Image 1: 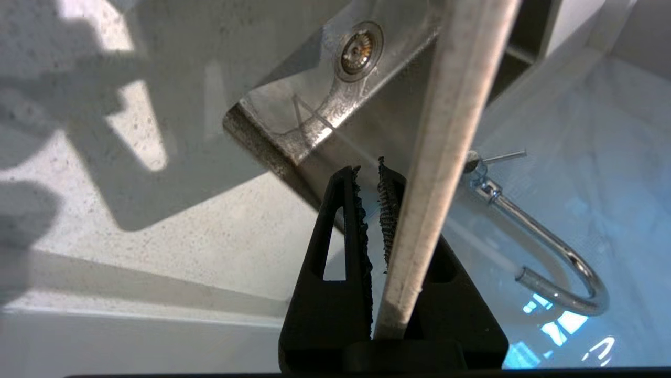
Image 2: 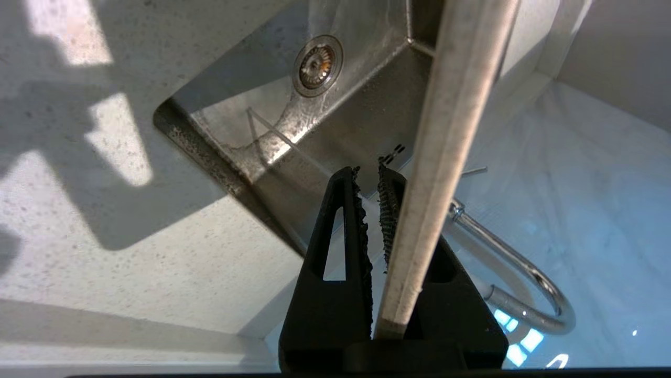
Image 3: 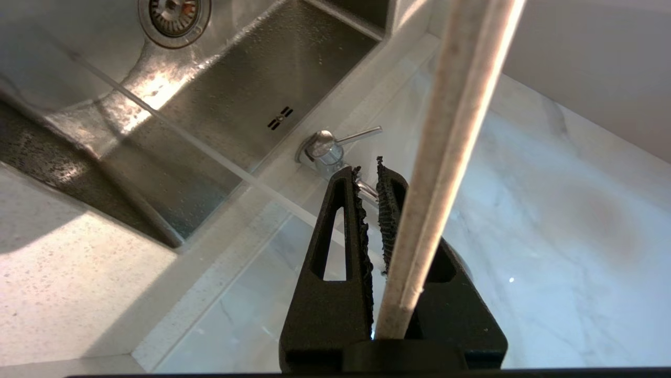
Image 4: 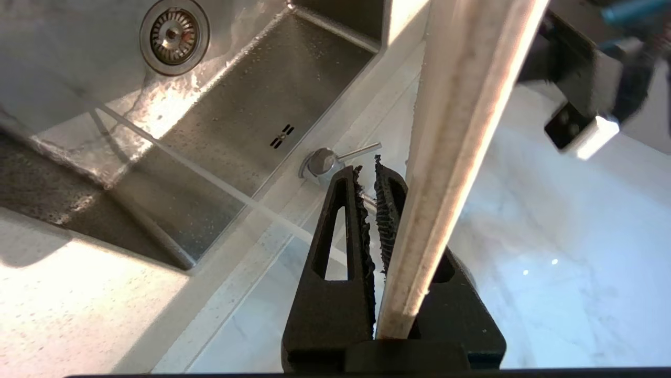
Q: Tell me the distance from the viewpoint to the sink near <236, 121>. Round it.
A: It's about 57 cm away.
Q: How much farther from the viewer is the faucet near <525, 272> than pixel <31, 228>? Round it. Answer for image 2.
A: It's 31 cm deeper.
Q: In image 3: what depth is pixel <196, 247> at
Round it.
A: Roughly 48 cm from the viewpoint.
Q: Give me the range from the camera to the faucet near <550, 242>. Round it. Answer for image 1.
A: About 55 cm from the camera.
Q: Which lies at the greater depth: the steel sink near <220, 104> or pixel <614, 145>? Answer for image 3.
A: Pixel <614, 145>.
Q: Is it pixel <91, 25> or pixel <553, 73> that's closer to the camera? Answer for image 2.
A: Pixel <91, 25> is nearer.
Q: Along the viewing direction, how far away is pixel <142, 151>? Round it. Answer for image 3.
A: The camera is 52 cm from pixel <142, 151>.
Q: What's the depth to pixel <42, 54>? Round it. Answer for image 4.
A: That's 37 cm.
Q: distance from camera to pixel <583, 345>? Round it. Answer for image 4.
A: The camera is 51 cm from pixel <583, 345>.
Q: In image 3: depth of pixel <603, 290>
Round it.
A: The depth is 53 cm.
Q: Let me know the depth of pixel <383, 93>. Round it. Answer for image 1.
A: Pixel <383, 93> sits about 71 cm away.
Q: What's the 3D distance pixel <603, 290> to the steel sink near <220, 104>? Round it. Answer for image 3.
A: roughly 68 cm
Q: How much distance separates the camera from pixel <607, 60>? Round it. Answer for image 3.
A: 57 cm.
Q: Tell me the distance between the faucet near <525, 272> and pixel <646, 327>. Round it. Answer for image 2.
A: It comes to 20 cm.
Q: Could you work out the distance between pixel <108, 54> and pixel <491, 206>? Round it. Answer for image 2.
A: Around 64 cm, point to point.
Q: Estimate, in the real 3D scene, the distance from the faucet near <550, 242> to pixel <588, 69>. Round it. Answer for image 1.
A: I get 42 cm.
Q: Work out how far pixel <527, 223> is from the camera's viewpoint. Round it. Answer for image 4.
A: 59 cm or so.
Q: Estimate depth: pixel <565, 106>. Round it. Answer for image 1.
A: It's about 69 cm away.
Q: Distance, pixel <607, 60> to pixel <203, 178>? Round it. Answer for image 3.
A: Straight line: 70 cm.
